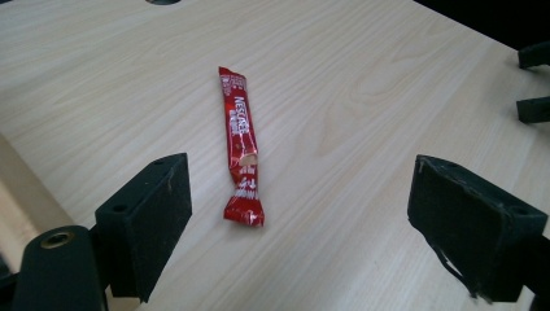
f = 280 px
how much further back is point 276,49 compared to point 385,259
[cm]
11.0 centimetres.

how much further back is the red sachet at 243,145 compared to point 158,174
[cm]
12.8 centimetres.

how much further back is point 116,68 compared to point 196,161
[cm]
4.7 centimetres.

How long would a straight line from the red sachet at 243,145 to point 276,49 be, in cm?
13.9 centimetres.

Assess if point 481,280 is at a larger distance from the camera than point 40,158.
No.

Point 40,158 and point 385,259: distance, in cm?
25.7 centimetres.

